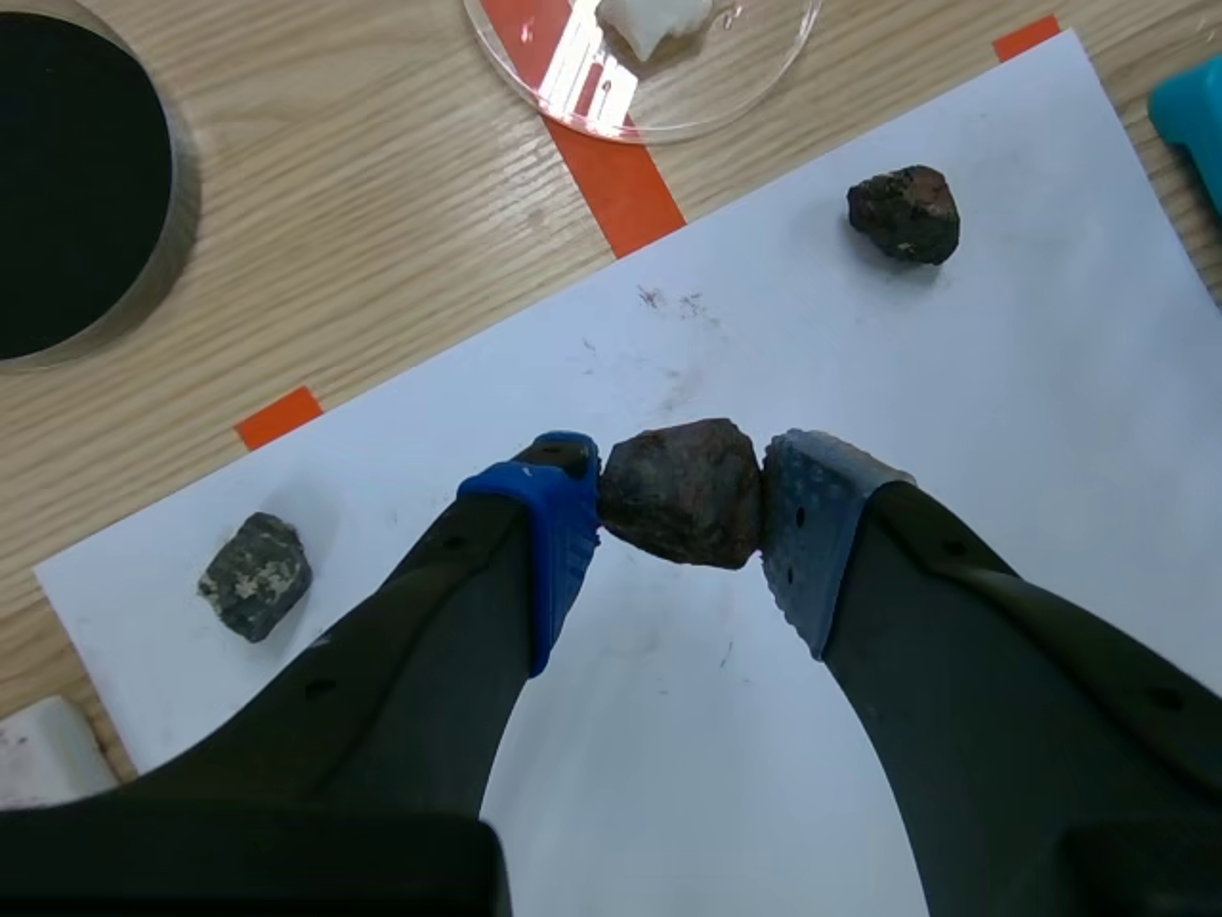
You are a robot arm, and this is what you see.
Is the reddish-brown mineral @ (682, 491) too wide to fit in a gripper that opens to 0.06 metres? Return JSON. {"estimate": false}
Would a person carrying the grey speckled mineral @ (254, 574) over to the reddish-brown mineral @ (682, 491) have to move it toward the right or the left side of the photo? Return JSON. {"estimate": "right"}
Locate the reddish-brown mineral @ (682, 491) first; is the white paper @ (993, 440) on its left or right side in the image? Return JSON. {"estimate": "right"}
